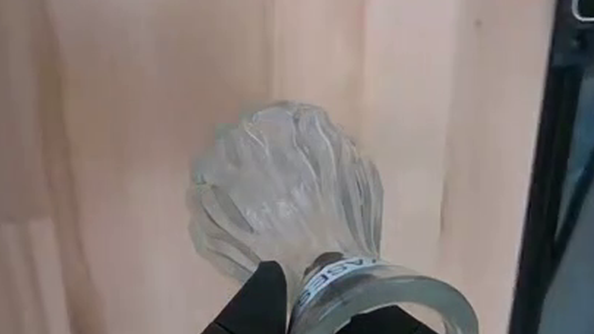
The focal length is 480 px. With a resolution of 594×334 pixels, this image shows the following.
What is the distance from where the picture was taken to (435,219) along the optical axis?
240 mm

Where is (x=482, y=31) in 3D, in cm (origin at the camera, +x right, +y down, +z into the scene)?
(8.3, -6.1, 22.5)

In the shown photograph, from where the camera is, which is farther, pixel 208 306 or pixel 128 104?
pixel 208 306

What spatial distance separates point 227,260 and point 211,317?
0.10m

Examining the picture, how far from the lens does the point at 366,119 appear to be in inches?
8.53

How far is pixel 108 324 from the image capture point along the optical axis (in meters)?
0.20

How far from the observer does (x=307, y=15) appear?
0.20 m

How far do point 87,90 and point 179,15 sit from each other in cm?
4.5

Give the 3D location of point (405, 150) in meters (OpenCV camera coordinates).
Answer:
(0.050, -0.007, 0.226)

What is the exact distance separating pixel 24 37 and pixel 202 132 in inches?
2.88

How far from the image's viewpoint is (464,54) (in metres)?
0.23

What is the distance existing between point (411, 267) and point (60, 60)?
185 mm

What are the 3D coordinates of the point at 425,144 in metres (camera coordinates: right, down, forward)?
(0.060, -0.010, 0.229)

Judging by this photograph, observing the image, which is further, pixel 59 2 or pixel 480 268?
pixel 480 268

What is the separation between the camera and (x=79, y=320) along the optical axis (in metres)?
0.20

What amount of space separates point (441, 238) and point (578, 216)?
0.257 ft

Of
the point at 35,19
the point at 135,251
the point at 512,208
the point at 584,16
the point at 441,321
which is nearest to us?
the point at 441,321

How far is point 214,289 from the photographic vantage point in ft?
0.69

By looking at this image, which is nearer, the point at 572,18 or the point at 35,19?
the point at 35,19

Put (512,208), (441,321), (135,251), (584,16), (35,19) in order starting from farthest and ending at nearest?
(512,208) → (584,16) → (135,251) → (35,19) → (441,321)

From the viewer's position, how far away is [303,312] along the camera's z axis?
0.09m

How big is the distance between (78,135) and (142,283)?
0.07m

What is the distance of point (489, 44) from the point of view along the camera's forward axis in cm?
22.8
